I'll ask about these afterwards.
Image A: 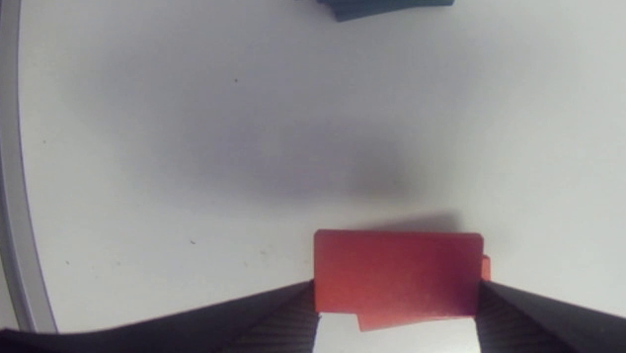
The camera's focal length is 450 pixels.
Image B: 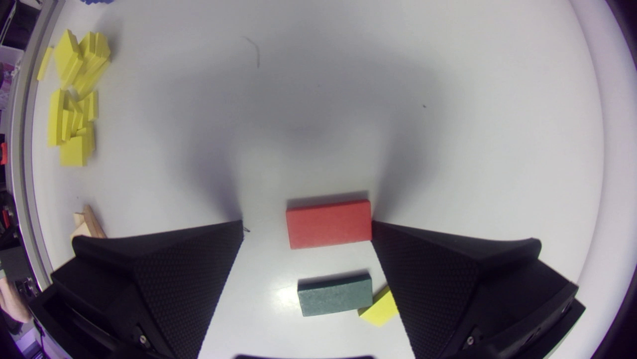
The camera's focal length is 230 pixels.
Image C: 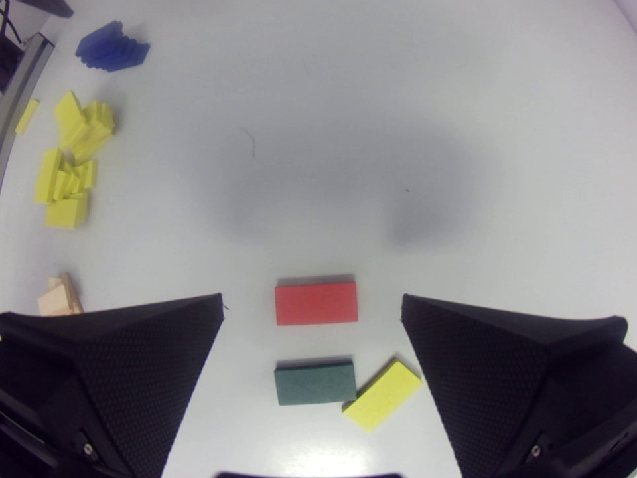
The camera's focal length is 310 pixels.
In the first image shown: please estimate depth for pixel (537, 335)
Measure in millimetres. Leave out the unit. 77
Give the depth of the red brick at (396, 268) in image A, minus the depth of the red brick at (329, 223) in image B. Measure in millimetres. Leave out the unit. 35
